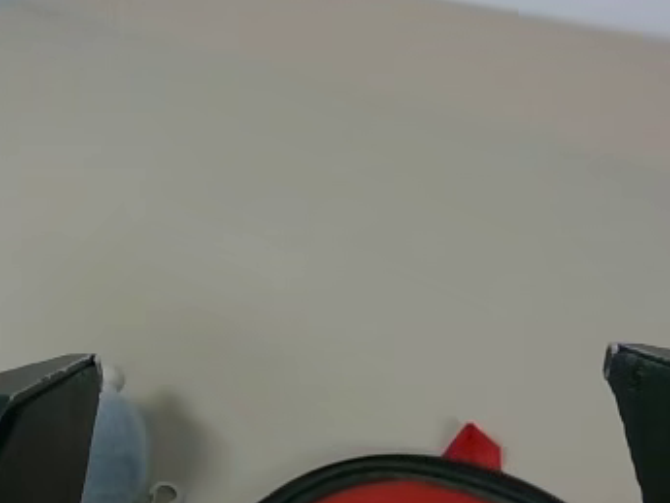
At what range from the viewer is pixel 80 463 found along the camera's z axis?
3.53 inches

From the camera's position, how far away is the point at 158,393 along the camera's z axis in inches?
11.70

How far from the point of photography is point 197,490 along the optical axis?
0.259 metres

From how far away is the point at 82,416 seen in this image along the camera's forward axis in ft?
0.297
